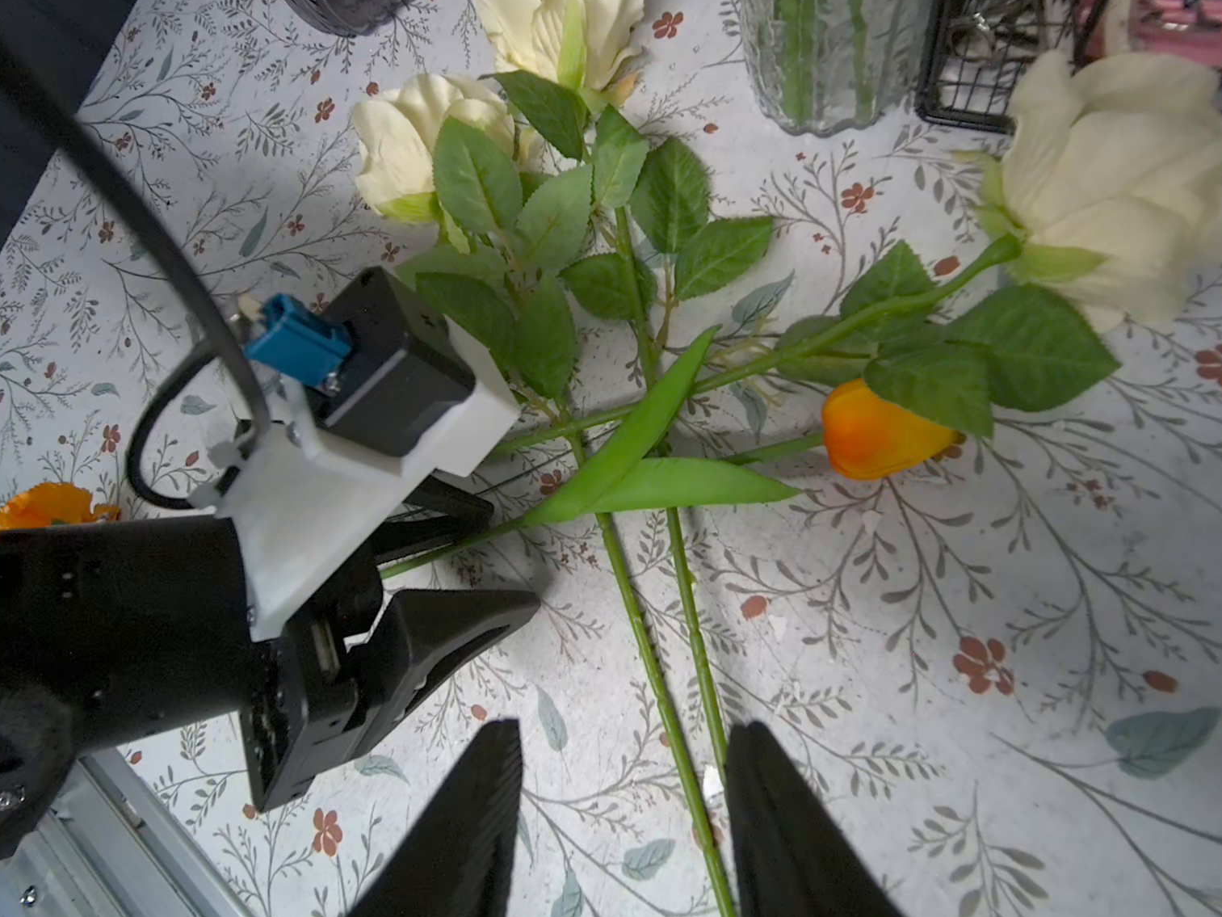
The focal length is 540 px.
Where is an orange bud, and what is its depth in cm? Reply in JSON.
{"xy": [880, 437], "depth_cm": 18.4}
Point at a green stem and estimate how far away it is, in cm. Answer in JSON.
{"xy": [1004, 249], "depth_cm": 19.4}
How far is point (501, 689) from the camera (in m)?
0.243
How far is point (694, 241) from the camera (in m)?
0.249
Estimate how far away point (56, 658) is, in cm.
12.7
